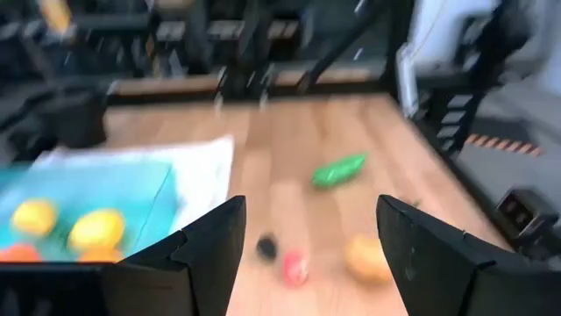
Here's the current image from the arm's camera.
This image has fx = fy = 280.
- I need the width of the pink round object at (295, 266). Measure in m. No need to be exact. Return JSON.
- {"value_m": 0.03}
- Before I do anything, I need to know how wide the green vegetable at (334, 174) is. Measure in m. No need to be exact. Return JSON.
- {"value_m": 0.03}
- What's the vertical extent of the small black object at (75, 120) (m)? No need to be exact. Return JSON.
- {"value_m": 0.09}
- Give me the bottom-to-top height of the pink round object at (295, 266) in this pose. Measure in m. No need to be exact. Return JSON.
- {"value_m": 0.02}
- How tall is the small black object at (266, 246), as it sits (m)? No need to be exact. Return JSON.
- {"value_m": 0.02}
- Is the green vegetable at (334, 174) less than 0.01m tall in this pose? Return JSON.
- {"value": false}
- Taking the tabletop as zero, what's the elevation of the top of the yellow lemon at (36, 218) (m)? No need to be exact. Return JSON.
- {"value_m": 0.04}
